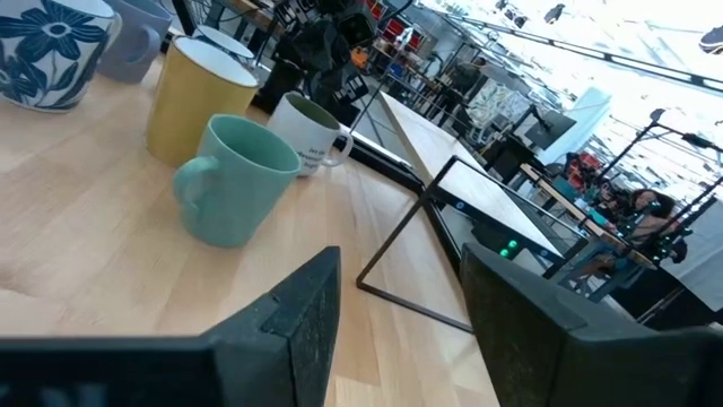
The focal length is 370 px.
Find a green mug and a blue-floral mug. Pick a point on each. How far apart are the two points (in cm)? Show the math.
Green mug: pixel (232, 182), depth ≈ 28.4 cm
Blue-floral mug: pixel (59, 33), depth ≈ 29.6 cm
Difference in the image plane ≈ 19.0 cm
Depth difference = 29.6 - 28.4 = 1.2 cm
Distance = √(difference in the image plane² + depth difference²) = √(19.0² + 1.2²) = 19.0 cm
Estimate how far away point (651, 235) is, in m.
3.316
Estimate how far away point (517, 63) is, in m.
5.102
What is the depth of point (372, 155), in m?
0.759
